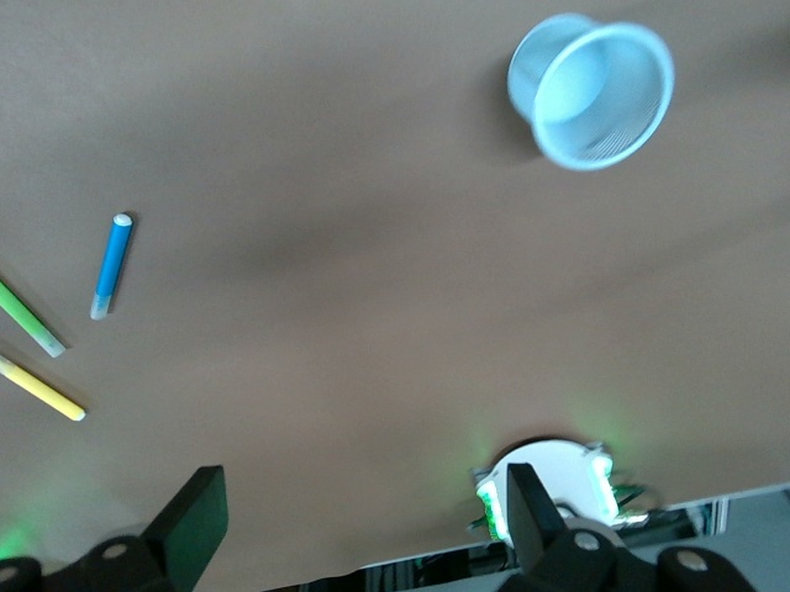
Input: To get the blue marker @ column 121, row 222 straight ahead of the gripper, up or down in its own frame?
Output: up
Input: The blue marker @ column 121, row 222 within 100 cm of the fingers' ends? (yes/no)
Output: yes
